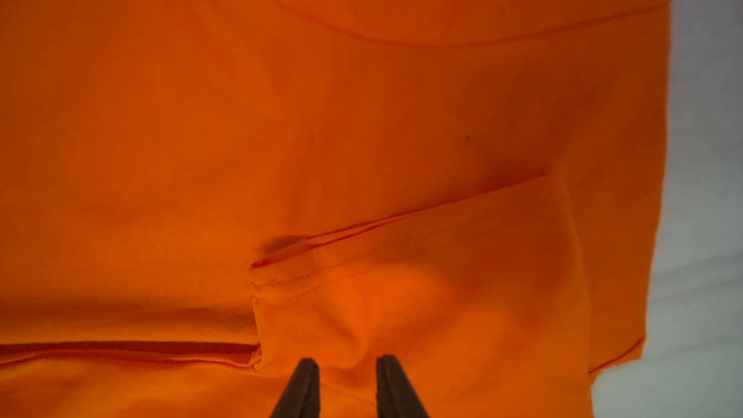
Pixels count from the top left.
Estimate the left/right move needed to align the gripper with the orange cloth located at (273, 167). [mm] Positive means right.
-35
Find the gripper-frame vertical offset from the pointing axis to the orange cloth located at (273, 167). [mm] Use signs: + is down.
-47
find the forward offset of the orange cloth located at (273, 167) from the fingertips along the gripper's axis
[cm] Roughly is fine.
7
